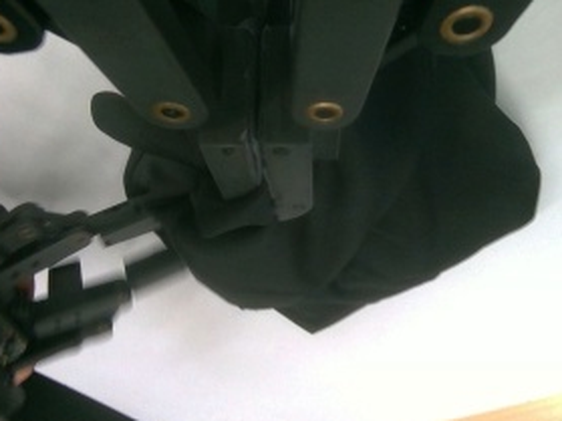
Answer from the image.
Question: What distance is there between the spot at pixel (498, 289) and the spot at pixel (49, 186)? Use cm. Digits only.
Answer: 29.9

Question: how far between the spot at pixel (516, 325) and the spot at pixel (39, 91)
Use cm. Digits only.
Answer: 32.5

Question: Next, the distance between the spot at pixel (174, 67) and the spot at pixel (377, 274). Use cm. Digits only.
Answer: 21.2

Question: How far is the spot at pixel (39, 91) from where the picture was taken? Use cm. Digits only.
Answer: 25.2

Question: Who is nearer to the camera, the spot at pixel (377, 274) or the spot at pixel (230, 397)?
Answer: spot at pixel (377, 274)

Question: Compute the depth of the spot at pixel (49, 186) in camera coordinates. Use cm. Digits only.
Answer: 30.2

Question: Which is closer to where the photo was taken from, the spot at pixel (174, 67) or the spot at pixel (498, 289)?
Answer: spot at pixel (174, 67)

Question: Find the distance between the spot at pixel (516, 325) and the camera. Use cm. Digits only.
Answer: 27.9

